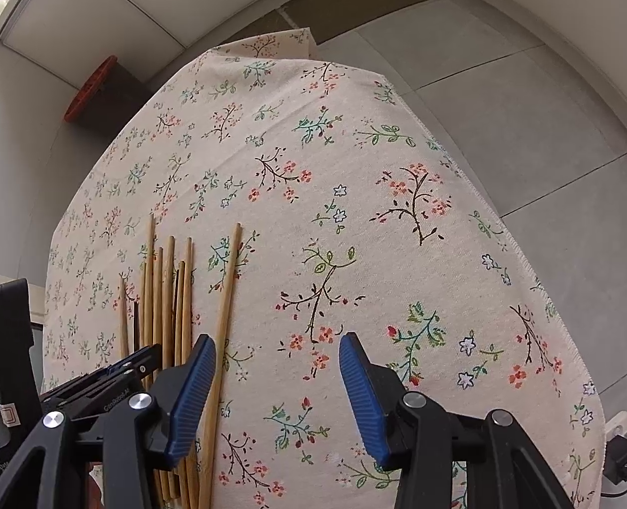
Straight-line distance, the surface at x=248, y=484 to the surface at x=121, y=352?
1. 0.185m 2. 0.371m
1
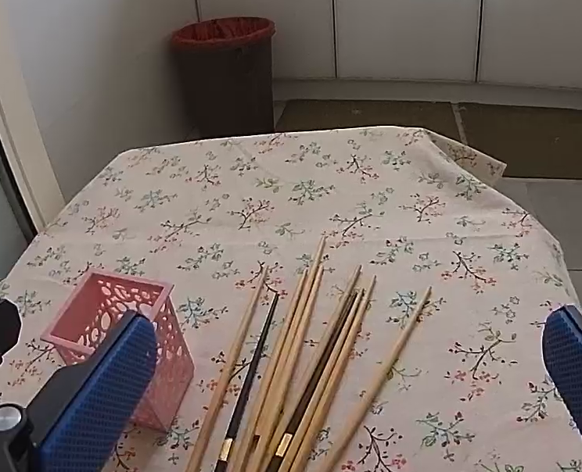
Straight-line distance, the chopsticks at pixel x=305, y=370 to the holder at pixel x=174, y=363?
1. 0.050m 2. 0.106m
2
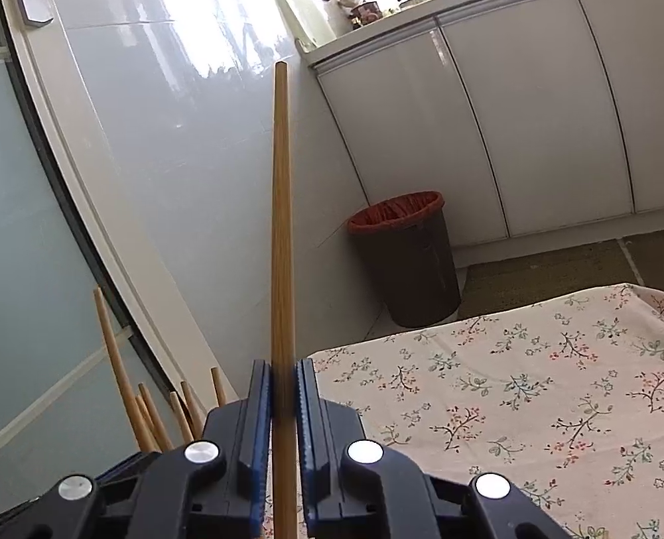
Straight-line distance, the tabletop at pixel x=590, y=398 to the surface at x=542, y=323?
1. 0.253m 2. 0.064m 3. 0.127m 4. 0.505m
3
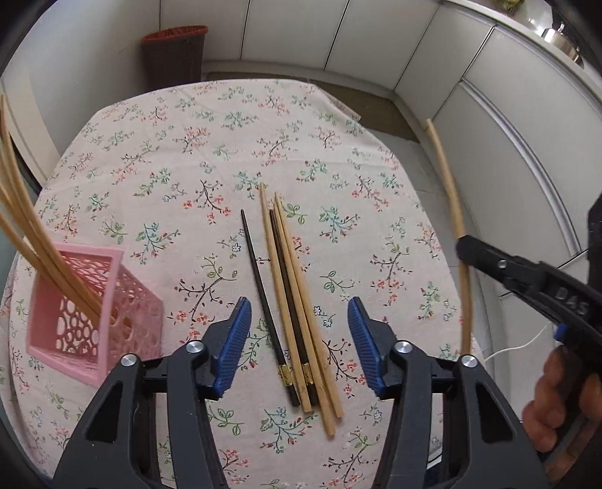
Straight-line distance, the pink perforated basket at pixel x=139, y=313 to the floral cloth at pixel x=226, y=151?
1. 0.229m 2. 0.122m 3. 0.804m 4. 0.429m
1
